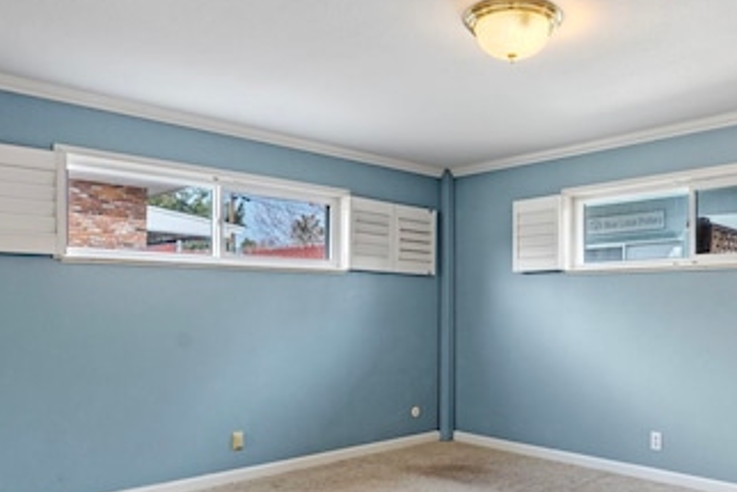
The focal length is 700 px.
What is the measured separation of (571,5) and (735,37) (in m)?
0.85

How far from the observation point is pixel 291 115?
461 centimetres

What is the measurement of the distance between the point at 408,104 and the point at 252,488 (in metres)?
2.58

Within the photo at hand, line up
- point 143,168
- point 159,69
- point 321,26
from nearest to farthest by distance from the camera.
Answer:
point 321,26
point 159,69
point 143,168

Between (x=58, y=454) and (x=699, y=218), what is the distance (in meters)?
4.06

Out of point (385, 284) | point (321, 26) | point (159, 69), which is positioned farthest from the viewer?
point (385, 284)

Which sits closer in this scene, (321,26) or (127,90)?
(321,26)

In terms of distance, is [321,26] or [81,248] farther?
[81,248]

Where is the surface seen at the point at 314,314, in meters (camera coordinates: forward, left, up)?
(5.23, 0.36, -0.51)

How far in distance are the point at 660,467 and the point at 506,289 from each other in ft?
6.02

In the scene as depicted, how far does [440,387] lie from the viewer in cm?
594

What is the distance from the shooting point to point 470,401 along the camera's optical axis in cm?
576

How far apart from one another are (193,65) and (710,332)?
333cm

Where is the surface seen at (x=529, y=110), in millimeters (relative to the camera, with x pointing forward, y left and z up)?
(4242, -995, 818)

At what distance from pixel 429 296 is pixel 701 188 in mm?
2444

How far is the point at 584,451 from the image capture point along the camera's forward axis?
4807 millimetres

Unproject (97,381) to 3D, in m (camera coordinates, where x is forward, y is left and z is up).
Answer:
(4.26, 1.50, -0.78)

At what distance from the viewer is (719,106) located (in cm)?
398

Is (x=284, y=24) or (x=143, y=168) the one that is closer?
(x=284, y=24)

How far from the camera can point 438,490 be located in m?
4.30

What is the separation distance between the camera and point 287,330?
16.6ft

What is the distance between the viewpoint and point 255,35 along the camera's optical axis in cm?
331

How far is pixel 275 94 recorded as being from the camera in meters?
4.18
